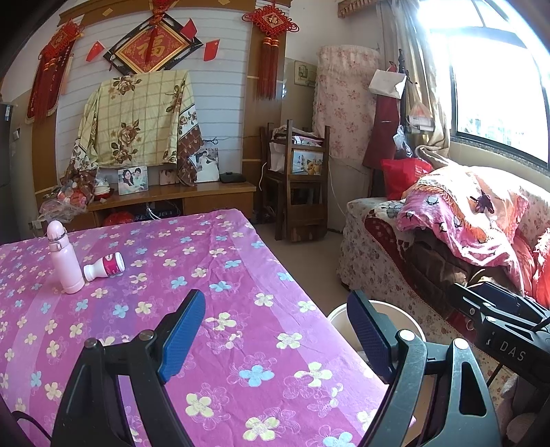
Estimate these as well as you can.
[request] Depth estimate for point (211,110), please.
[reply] Close to 1.45m.
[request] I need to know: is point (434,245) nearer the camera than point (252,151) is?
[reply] yep
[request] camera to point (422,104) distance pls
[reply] The depth is 1.04m.
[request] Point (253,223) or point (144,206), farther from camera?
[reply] Point (253,223) is deeper.
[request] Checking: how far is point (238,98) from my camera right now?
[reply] 1.49m from the camera.
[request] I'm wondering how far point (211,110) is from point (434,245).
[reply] Looks like 1.74m.
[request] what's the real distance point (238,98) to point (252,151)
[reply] 0.49m or so.
